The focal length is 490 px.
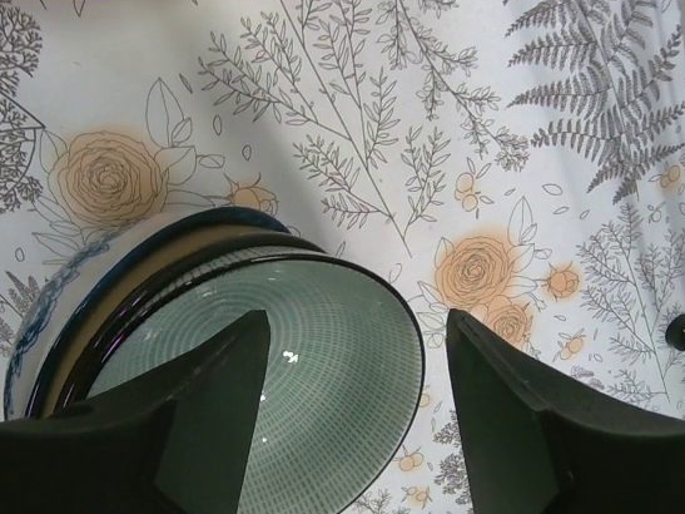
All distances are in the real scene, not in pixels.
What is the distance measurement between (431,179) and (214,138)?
0.319ft

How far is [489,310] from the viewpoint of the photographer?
0.260 meters

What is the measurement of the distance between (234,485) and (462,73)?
0.601ft

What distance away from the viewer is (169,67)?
0.613 ft

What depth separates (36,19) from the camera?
17.3 centimetres

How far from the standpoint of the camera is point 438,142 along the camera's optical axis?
0.726 feet

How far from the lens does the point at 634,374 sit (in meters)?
0.305

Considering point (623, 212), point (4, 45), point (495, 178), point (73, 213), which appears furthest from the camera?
point (623, 212)

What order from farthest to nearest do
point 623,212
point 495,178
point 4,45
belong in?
point 623,212 → point 495,178 → point 4,45

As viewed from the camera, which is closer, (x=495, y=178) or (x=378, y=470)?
(x=378, y=470)

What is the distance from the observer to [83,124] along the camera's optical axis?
0.187 meters

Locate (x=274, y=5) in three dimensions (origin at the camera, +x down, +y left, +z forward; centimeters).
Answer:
(-9.6, 2.6, 18.7)

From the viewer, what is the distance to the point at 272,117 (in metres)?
0.202

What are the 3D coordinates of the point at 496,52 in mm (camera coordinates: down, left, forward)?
(-90, -68, 213)

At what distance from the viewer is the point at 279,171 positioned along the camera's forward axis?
8.26 inches

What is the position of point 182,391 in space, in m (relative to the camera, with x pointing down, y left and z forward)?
(0.023, 0.027, 0.085)

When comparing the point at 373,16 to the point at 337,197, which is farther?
the point at 337,197

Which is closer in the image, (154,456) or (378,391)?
(154,456)

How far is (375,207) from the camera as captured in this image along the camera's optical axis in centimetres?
22.5

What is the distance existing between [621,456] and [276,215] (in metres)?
0.181

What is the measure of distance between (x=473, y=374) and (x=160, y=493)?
2.77 inches

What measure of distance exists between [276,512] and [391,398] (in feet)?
0.194

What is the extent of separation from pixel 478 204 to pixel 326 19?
0.109 metres
